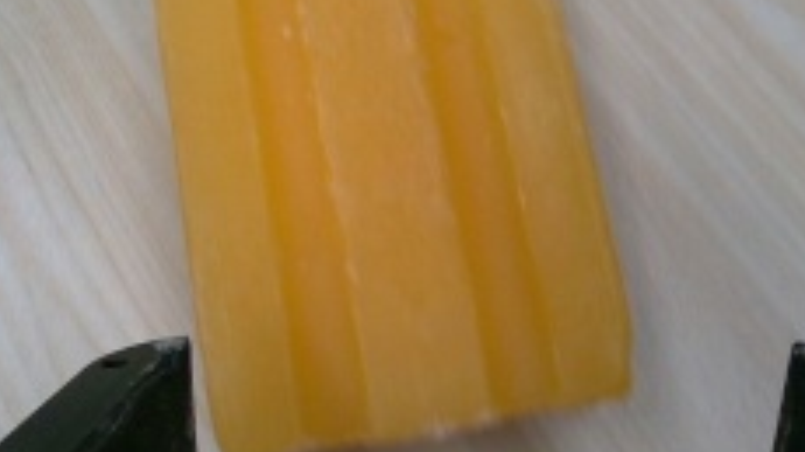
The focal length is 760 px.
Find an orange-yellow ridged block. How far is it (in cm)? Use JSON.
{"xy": [411, 296], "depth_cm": 13.1}
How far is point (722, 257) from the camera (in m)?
0.160
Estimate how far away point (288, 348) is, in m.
0.129
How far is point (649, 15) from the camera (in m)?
0.166
